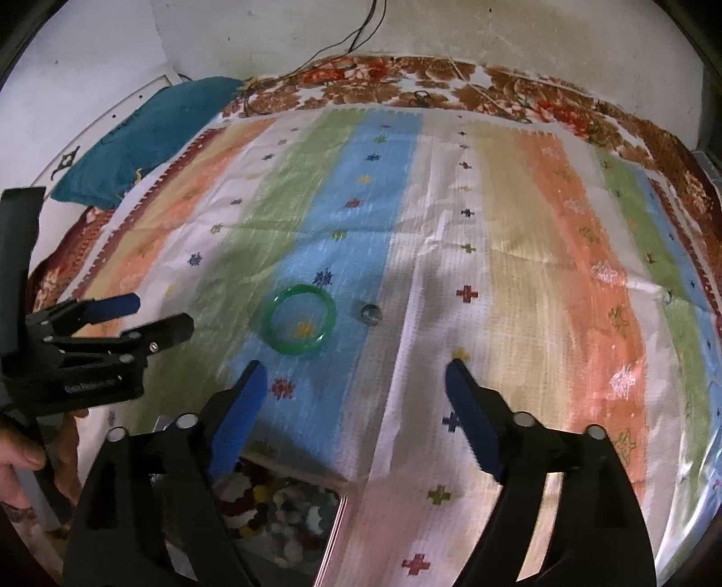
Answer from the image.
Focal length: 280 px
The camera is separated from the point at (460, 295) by 25 cm.
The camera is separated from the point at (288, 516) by 15 cm.
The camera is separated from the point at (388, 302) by 25 cm.
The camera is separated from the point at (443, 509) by 15 cm.
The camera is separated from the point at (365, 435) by 19 cm.
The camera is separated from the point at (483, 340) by 22 cm.
